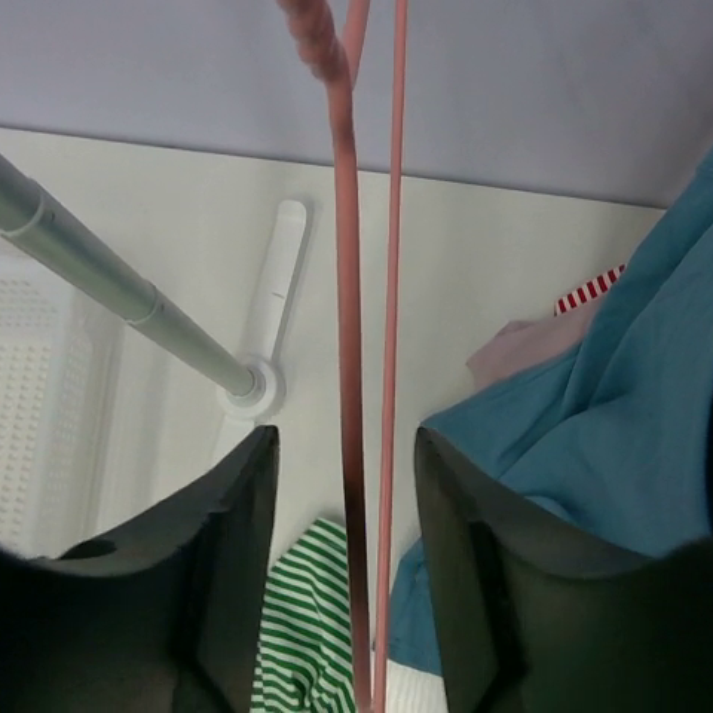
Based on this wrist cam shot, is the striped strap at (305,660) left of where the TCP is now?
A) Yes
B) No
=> A
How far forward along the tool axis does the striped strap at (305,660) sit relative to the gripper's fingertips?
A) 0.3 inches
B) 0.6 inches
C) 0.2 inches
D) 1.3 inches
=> D
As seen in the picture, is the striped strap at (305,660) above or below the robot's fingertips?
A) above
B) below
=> B
